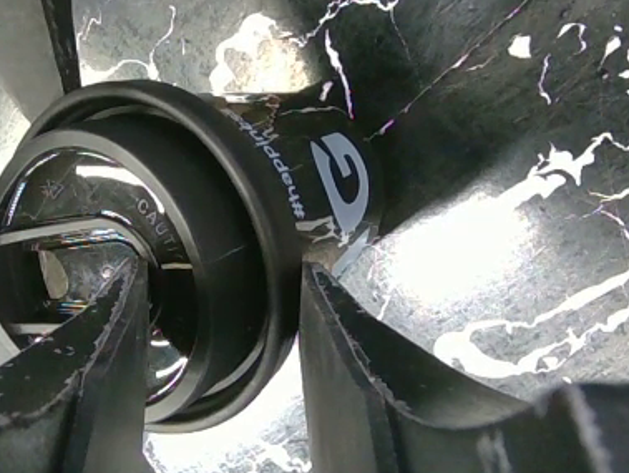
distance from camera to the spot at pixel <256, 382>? ~6 inches
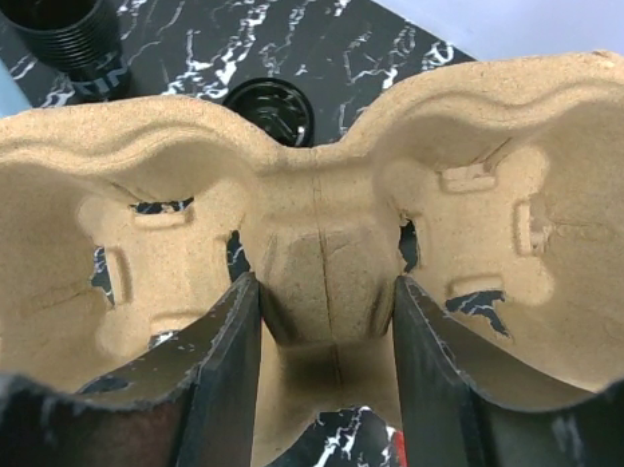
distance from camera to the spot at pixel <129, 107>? ~5 inches
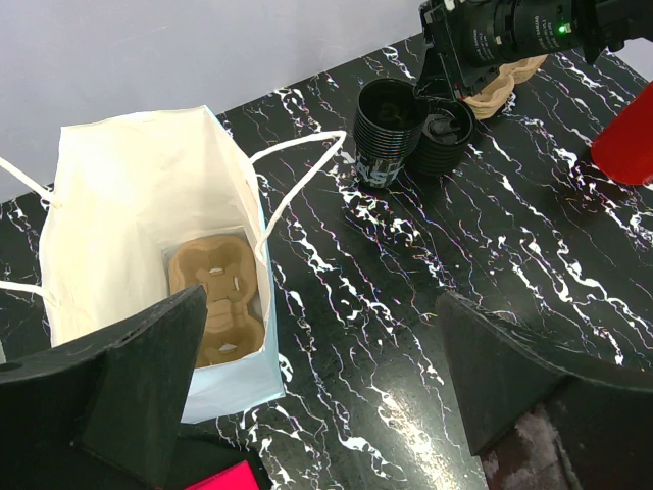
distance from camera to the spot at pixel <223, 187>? ~17 inches
